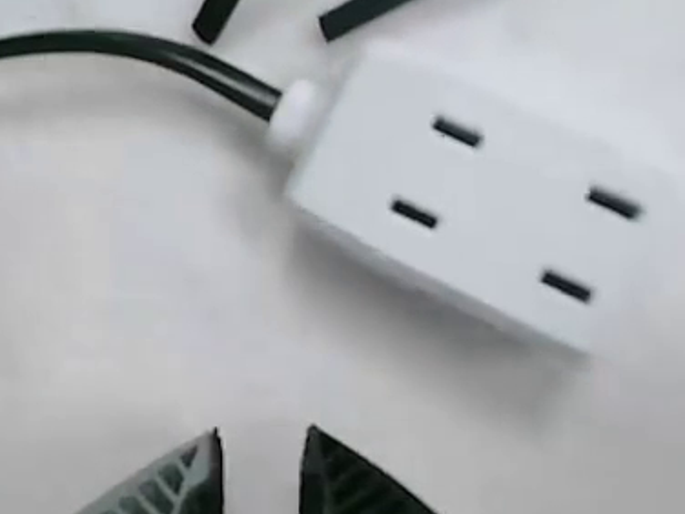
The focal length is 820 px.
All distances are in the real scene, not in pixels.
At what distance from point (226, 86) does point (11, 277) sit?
4.9 centimetres

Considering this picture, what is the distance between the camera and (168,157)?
131 mm

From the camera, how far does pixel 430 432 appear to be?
0.129 m

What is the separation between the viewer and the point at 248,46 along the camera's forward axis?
12.9cm

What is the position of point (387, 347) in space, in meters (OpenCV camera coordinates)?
(0.007, 0.014, 0.129)

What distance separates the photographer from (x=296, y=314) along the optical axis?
130 millimetres

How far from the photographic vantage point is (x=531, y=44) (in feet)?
0.411

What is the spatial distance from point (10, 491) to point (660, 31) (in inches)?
4.94

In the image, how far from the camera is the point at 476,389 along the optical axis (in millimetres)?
128

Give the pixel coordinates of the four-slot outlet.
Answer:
[489, 208]

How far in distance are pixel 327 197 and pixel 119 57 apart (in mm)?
43

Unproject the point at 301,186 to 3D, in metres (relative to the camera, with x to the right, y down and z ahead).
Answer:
(-0.006, -0.010, 0.117)

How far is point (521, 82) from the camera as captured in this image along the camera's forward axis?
0.126 metres

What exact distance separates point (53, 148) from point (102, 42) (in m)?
0.019

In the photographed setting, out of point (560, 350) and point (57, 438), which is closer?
point (560, 350)

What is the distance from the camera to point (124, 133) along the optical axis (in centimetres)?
13.2
